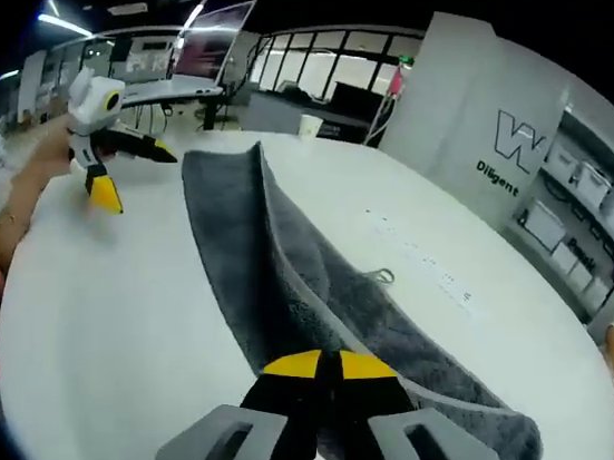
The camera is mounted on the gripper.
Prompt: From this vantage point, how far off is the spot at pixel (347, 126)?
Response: Somewhere near 2.39 metres.

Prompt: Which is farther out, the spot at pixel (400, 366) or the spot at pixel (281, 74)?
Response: The farther one is the spot at pixel (281, 74).

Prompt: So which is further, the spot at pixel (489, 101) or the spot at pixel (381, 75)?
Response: It's the spot at pixel (381, 75).

